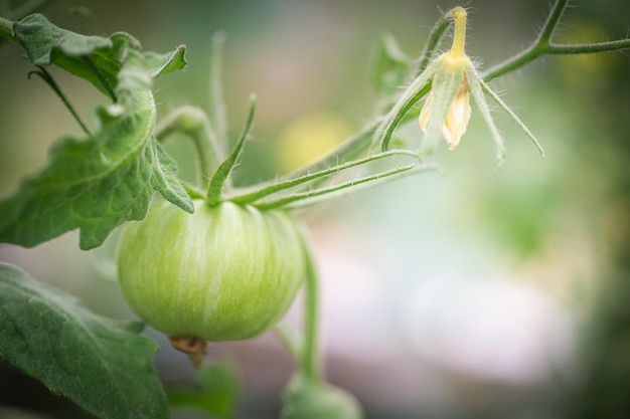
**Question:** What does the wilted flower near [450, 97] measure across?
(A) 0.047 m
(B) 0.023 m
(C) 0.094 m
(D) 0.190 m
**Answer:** (B) 0.023 m

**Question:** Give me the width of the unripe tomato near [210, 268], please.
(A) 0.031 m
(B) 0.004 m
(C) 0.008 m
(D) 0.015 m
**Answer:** (A) 0.031 m

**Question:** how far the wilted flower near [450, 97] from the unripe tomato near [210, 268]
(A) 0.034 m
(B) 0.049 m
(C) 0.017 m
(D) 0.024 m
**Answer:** (B) 0.049 m

